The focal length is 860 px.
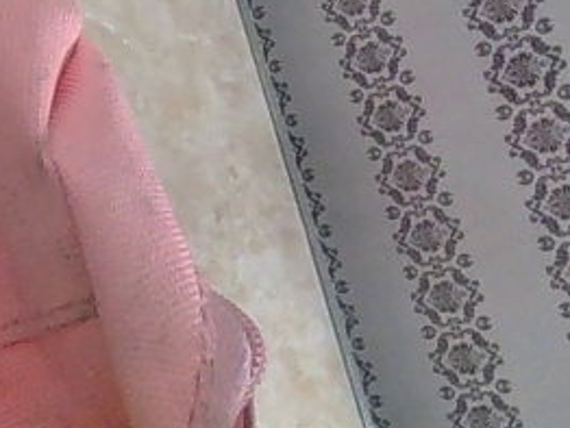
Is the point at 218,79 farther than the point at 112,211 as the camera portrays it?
Yes

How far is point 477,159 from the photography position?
80.0 cm

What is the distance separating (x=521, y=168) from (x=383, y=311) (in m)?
0.20

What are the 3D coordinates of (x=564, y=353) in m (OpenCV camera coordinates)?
(0.240, 0.120, 0.787)

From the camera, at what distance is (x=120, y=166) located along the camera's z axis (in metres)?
0.10

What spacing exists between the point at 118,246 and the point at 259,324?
638 millimetres

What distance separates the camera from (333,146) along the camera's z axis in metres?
0.88

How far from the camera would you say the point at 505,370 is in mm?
818

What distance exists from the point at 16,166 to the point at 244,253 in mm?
625

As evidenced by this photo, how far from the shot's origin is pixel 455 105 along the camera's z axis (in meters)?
0.80

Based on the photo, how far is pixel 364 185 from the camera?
86.7 centimetres

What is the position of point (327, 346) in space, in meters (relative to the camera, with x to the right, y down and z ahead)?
(0.036, 0.119, 0.791)

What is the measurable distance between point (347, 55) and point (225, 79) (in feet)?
0.49

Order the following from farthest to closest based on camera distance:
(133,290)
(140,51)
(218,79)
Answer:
(218,79) > (140,51) > (133,290)

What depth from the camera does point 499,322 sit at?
2.673ft

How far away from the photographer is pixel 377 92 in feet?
2.77

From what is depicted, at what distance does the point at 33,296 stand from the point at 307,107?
0.79 metres

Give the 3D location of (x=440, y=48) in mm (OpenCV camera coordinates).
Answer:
(141, -153, 803)

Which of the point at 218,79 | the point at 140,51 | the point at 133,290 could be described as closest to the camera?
the point at 133,290

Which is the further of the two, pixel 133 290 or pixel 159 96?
pixel 159 96

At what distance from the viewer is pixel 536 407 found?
31.82 inches

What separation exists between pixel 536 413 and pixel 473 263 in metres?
0.14
